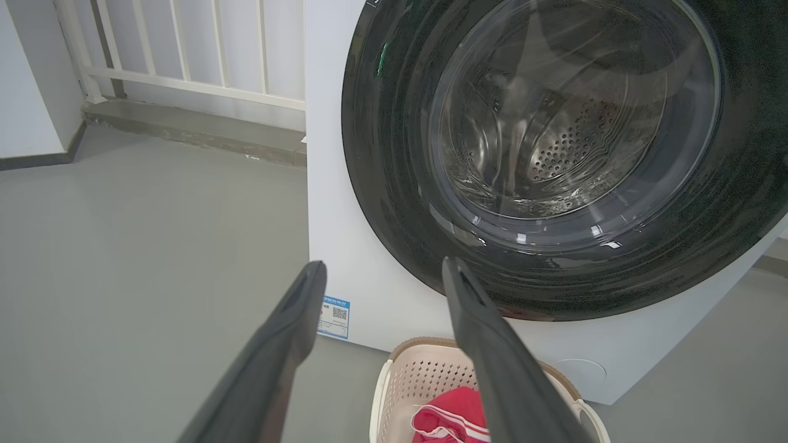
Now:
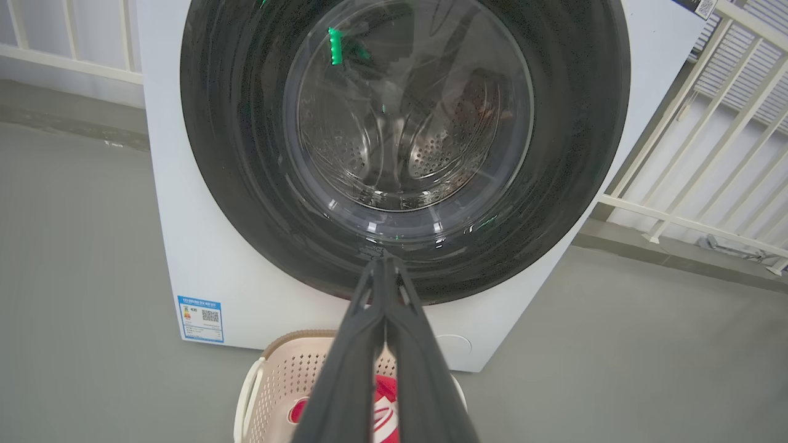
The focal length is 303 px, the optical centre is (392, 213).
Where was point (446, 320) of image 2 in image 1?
[575, 341]
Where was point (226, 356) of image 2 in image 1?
[352, 353]
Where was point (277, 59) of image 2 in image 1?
[420, 71]
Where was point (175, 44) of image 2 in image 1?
[330, 66]
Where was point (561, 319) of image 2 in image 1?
[713, 353]
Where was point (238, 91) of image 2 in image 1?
[384, 105]
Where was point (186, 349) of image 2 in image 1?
[318, 343]
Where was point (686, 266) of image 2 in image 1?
out of view
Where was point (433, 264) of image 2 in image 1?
[572, 279]
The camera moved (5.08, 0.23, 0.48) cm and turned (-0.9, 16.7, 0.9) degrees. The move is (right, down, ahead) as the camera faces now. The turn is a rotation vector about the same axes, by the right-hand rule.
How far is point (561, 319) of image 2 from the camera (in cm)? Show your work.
Match in image 1: (713, 353)
Lens distortion: too large to triangulate
Depth ≈ 83.2 cm
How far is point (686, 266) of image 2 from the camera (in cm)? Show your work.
Match in image 1: out of view, so can't triangulate
Depth ≈ 123.2 cm
